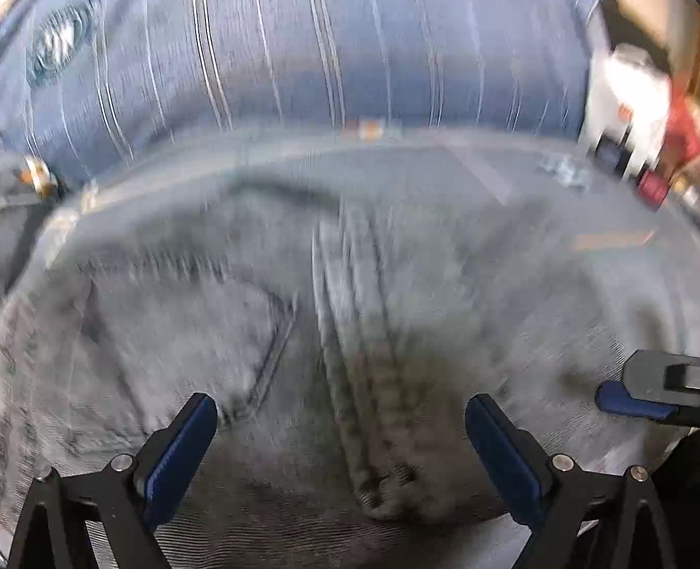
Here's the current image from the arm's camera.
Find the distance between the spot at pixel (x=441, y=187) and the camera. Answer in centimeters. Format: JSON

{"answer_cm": 28.3}

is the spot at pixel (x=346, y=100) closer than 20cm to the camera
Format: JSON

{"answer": false}

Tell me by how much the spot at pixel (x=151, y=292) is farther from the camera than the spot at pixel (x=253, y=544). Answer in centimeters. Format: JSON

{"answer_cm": 7.8}

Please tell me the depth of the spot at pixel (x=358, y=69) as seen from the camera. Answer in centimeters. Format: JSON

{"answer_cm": 38.6}

